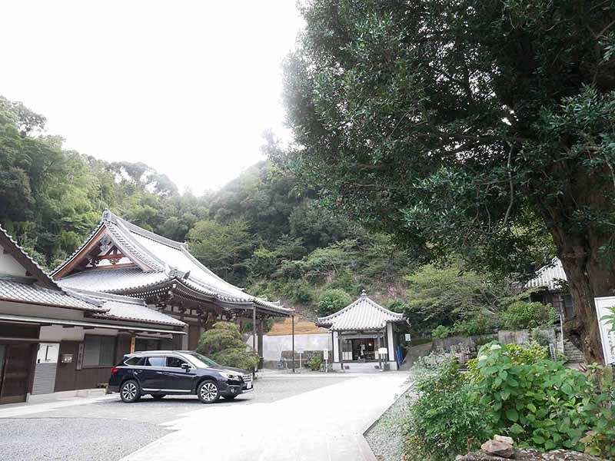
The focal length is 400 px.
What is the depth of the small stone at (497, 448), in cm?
314.3
